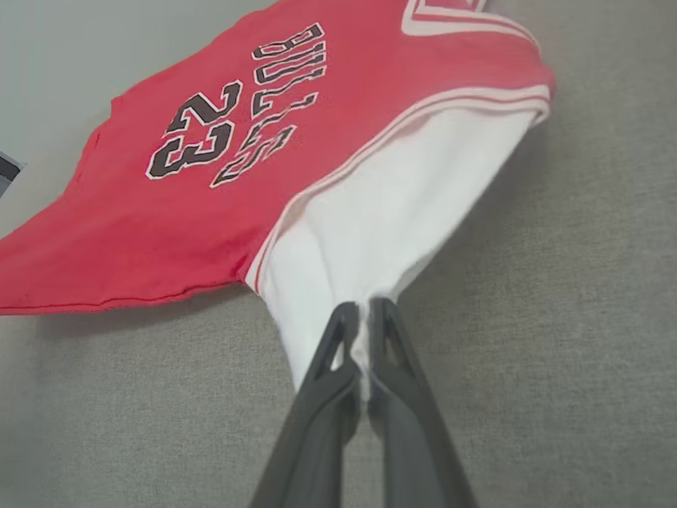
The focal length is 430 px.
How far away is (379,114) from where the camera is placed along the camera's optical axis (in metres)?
0.221

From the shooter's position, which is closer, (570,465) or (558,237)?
(570,465)

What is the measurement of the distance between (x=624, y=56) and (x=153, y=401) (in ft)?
0.993

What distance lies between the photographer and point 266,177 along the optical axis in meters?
0.260

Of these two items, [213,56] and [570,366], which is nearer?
[570,366]

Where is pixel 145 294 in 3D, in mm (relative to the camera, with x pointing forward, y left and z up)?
(266, 118, -25)

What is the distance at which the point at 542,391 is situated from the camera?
0.147 m

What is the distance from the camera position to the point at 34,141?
109.2 cm

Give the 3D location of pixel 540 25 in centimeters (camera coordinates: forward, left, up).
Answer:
(22.7, -10.7, 12.2)

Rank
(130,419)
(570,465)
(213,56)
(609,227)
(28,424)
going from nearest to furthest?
1. (570,465)
2. (609,227)
3. (130,419)
4. (28,424)
5. (213,56)

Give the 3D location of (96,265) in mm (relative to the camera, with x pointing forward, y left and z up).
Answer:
(293, 162, -8)

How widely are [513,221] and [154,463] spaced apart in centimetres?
22.1

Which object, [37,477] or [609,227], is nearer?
[609,227]

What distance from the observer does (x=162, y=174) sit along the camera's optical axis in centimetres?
33.4

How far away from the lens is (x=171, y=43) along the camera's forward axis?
0.823m

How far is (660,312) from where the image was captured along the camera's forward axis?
0.458ft

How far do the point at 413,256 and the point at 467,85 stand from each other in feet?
0.292

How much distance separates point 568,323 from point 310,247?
0.102m

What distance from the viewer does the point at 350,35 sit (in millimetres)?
297

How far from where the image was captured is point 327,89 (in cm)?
27.8

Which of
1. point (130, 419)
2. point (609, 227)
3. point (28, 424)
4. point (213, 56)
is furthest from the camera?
point (213, 56)

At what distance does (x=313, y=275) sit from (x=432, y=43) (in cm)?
14.9

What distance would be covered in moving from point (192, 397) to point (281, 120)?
7.06 inches
